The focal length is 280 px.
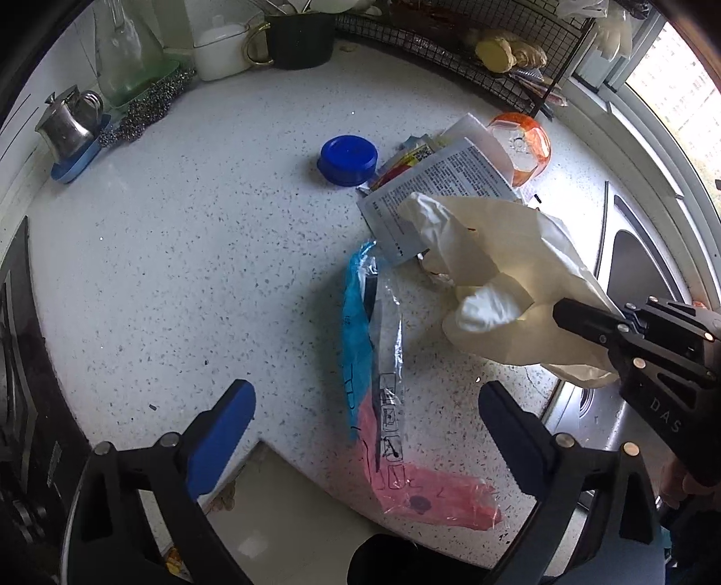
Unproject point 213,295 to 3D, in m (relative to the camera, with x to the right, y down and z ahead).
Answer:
(-0.102, -0.004, 0.166)

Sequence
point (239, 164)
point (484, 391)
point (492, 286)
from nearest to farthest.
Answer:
point (484, 391) → point (492, 286) → point (239, 164)

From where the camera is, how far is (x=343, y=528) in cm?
13.3

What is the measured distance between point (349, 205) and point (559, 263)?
14.6 centimetres

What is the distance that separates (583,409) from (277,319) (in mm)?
260

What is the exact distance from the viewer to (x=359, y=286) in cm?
14.4

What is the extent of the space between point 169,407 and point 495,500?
237mm

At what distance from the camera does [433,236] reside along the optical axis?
152 mm

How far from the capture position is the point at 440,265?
172 mm

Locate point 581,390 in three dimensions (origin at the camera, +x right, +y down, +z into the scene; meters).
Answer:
(0.188, 0.077, 0.175)

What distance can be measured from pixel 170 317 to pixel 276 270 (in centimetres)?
8.6

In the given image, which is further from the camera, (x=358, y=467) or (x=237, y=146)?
(x=237, y=146)

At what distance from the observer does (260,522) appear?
128 millimetres

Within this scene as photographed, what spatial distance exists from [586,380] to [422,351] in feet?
0.369

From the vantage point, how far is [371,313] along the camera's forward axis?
142mm

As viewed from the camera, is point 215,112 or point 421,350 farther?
point 215,112

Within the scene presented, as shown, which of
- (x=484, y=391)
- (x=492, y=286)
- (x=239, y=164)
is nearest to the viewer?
(x=484, y=391)

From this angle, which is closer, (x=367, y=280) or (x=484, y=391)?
(x=484, y=391)

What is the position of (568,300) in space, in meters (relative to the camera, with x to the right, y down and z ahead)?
(0.110, 0.000, 0.119)

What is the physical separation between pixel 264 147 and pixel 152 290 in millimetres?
152

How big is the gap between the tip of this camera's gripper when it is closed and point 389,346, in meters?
0.020

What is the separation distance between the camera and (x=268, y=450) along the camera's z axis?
0.145 meters

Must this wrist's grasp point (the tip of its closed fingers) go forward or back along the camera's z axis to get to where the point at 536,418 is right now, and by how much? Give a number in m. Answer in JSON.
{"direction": "back", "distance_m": 0.057}

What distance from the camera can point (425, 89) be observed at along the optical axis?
0.257 meters

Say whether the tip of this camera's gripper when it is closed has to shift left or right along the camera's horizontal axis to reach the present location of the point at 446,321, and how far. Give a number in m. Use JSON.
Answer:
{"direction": "right", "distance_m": 0.050}

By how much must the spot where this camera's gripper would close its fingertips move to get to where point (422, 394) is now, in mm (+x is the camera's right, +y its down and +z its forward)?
(36, 23, 32)

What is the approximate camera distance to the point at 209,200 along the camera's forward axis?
18.5 cm
